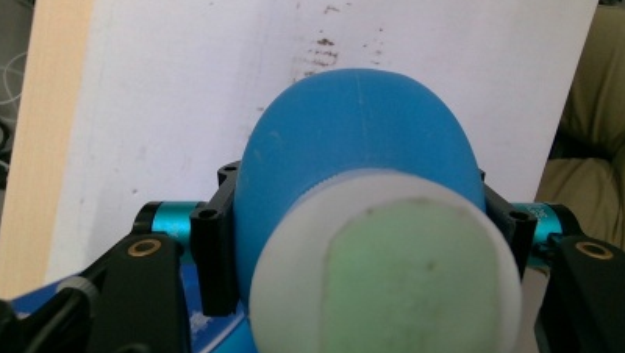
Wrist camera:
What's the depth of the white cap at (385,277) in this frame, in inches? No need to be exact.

2 inches

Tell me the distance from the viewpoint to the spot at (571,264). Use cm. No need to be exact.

7 centimetres

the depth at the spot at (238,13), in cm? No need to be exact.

35 centimetres

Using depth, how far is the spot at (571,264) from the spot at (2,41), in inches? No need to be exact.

61 inches

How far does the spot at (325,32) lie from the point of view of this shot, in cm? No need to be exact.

34 centimetres

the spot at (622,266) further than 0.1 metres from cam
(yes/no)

no

